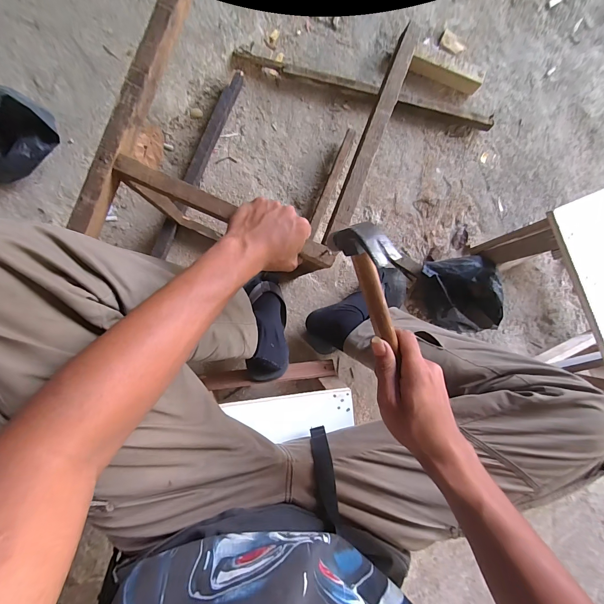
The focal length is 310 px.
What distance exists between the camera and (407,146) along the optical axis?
0.80 m

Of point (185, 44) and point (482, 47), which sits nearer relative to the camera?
point (185, 44)

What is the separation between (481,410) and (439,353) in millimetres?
115

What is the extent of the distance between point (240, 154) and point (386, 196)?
0.37 meters

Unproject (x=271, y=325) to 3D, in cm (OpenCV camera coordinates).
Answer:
(-5.7, 4.5, 58.4)

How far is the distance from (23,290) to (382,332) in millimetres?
311

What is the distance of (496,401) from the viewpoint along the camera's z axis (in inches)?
16.61

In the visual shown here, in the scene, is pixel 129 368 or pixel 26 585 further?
pixel 129 368

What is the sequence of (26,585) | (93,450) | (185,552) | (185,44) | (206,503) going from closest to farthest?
(26,585), (93,450), (185,552), (206,503), (185,44)

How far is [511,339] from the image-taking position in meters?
0.84

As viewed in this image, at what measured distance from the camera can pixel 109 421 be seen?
21.5 centimetres

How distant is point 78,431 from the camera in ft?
0.66

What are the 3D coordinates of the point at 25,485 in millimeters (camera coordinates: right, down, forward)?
(-155, 103, 173)

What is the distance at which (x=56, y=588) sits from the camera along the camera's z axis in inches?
6.38

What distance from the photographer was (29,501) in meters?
0.17

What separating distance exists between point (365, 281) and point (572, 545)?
1.06 meters

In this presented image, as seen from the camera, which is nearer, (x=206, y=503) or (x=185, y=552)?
(x=185, y=552)

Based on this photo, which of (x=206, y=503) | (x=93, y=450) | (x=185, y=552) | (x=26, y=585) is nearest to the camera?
(x=26, y=585)

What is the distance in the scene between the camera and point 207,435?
1.184ft

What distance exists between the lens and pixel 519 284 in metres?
0.85

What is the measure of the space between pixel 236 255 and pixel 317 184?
19.60 inches

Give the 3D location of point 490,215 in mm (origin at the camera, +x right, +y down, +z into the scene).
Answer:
(512, -234, 840)

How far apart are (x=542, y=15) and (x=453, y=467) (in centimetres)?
126.5
